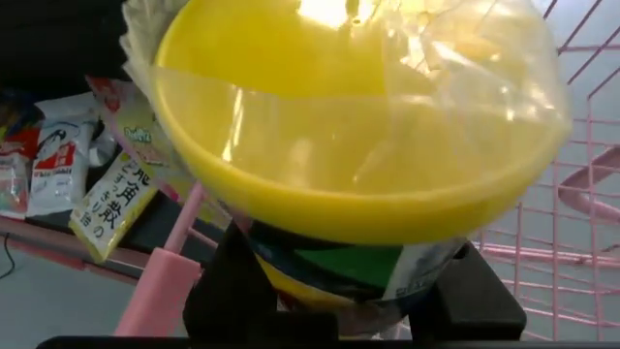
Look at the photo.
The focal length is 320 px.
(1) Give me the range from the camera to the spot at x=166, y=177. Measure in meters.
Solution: Somewhere near 0.370 meters.
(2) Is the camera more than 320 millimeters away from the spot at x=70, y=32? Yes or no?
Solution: Yes.
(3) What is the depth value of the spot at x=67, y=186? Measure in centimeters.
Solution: 52.7 centimeters from the camera.
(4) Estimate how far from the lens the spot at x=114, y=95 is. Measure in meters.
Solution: The spot at x=114, y=95 sits about 0.325 meters away.
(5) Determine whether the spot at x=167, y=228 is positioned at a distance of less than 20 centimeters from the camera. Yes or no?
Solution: No.
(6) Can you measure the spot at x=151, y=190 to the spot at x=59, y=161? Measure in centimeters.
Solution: Around 21.2 centimeters, point to point.
